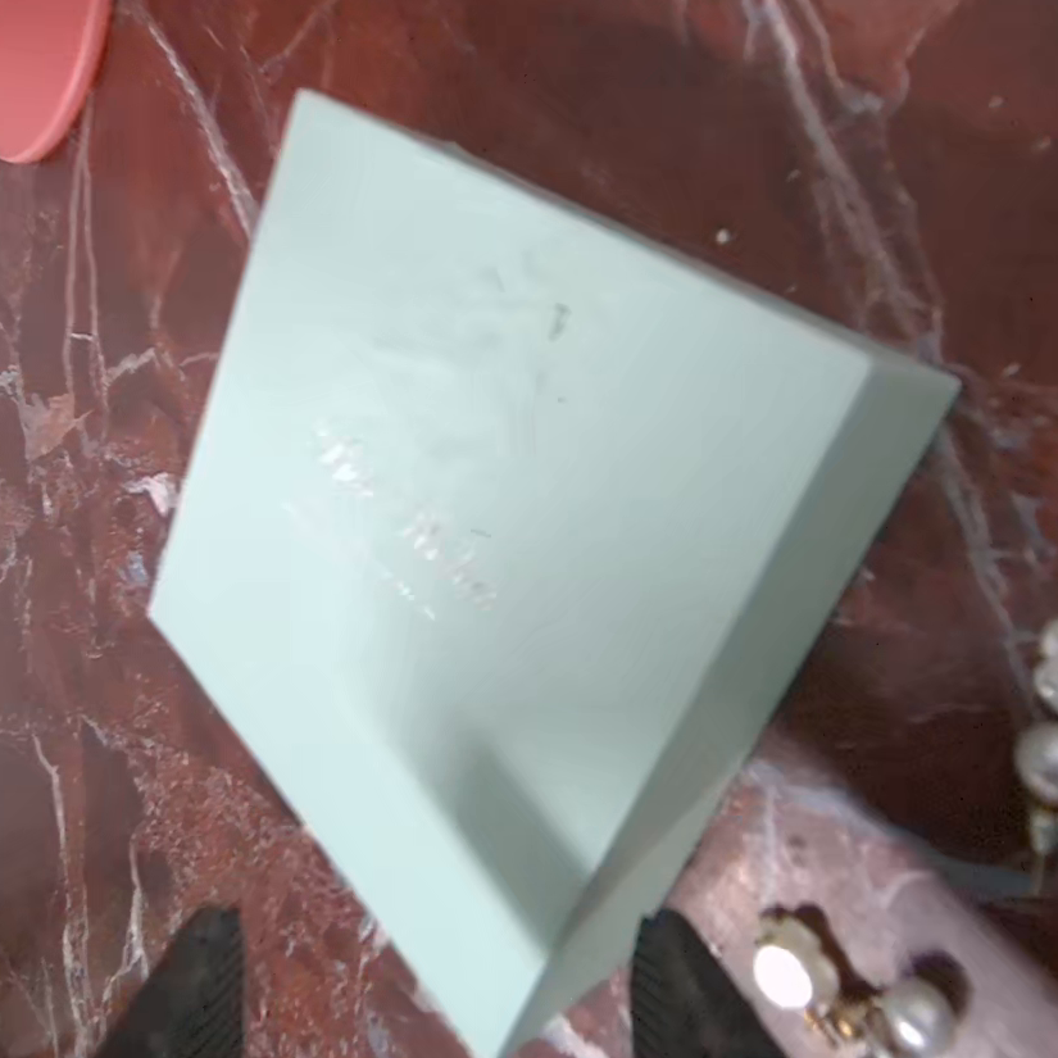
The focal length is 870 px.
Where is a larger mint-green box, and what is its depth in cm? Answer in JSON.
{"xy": [553, 470], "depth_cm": 10.1}
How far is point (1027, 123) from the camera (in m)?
0.100
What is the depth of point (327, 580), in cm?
12.7
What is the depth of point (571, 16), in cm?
14.2
